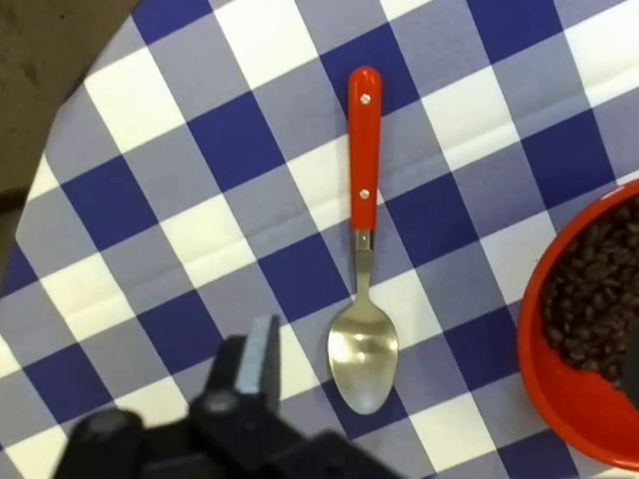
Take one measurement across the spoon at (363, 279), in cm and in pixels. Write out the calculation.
Actual size ≈ 20.1 cm
Edge pixels: (363, 67), (363, 413)
Size in pixels = 413 - 67 = 346 px
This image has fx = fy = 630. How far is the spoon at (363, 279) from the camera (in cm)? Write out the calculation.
Distance = focal length × actual size / size in pixels = 630 × 20.1 / 346 = 36.6 cm
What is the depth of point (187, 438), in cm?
11.4
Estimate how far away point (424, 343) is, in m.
0.38
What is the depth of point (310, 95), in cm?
34.1
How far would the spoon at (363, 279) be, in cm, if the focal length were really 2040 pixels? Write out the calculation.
Distance = focal length × actual size / size in pixels = 2040 × 20.1 / 346 = 118.5 cm
